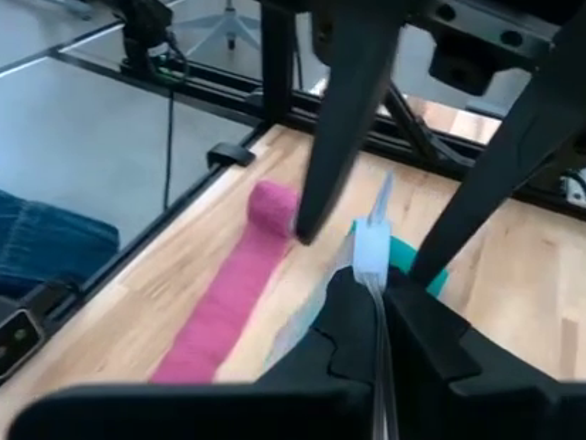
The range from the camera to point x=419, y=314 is 0.077 metres.
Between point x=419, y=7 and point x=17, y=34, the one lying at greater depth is point x=17, y=34.
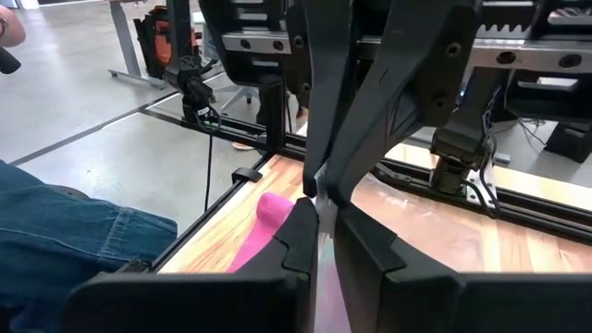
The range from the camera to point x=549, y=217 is 0.529 metres.
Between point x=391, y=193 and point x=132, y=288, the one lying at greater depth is point x=391, y=193.
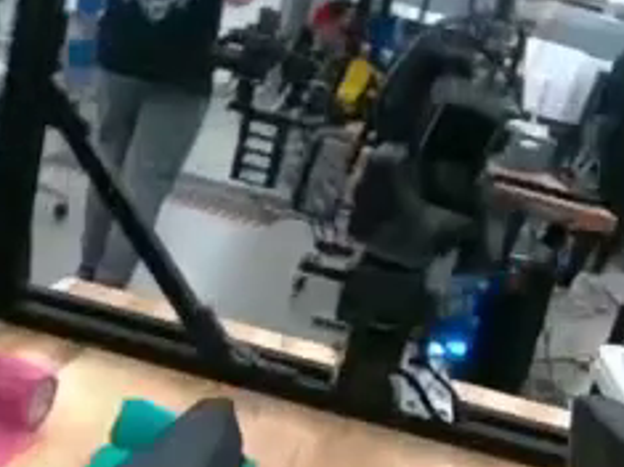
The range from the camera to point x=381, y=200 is 0.551 metres.
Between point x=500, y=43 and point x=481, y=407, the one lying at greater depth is point x=481, y=407.
